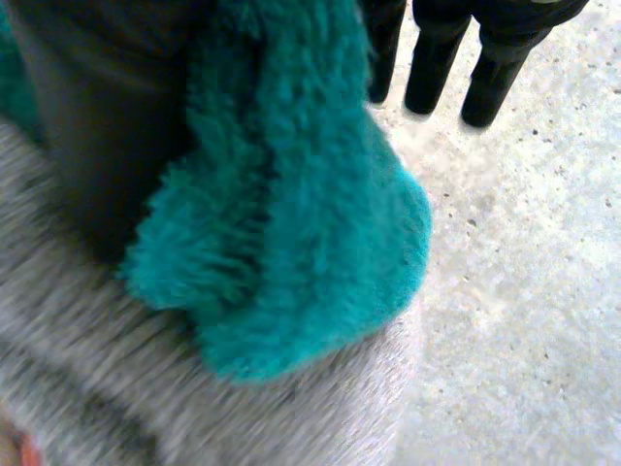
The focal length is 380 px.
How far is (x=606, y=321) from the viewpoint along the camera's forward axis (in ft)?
1.755

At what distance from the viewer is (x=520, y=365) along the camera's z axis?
56.1 cm

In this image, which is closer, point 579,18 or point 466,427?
point 579,18

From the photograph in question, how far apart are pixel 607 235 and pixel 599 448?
320 mm

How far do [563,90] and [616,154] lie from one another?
0.364ft

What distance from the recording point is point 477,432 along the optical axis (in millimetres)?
585

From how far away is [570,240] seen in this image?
0.526 meters

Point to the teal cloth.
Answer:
(301, 222)

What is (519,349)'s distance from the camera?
0.558 meters

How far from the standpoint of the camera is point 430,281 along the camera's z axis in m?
0.560

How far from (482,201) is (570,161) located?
0.403 feet

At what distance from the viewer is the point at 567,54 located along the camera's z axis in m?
0.493

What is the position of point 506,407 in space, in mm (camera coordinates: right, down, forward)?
(301, 268, 573)

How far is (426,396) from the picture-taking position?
1.929 feet

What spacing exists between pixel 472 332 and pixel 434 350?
0.203 ft

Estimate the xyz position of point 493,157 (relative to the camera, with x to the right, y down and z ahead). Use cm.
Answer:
(25.6, -9.9, 52.4)
